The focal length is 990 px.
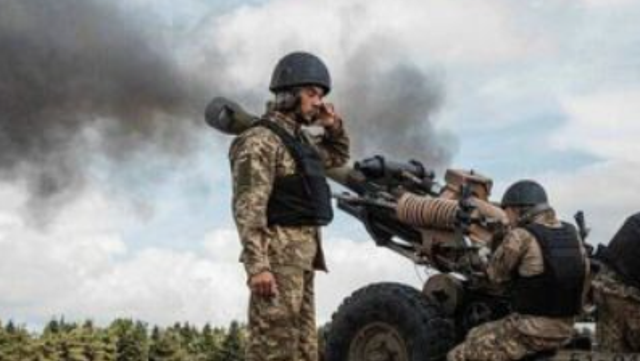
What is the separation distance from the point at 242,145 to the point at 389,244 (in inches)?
139

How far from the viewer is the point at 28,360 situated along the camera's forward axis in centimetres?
6339

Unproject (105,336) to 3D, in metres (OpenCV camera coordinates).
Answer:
(-14.74, 10.70, 68.22)

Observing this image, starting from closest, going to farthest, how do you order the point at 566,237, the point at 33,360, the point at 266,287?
the point at 266,287, the point at 566,237, the point at 33,360

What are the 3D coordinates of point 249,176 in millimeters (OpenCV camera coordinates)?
(-483, -27, 6790)

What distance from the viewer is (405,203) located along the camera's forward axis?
9.65 m

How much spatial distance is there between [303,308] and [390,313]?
1934 mm

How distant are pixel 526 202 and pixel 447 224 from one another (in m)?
0.99

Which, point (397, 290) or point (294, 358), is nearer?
point (294, 358)

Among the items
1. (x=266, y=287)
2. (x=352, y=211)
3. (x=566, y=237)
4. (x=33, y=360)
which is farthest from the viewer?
(x=33, y=360)

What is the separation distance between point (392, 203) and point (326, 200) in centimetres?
287

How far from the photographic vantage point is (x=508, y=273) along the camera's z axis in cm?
829

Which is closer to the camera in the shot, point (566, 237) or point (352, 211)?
point (566, 237)

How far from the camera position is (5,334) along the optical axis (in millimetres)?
64300

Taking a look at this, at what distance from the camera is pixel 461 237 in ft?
30.2

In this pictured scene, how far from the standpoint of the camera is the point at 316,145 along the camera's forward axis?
7.58 m

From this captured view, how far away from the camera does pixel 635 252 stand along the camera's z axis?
28.1 ft

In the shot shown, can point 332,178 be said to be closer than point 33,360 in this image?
Yes

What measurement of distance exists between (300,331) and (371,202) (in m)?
3.23

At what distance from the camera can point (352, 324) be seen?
915 cm

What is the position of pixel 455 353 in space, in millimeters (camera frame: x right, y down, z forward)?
(1132, 1449, 8261)

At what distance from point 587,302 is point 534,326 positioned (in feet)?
4.42

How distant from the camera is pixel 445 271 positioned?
9.37 metres
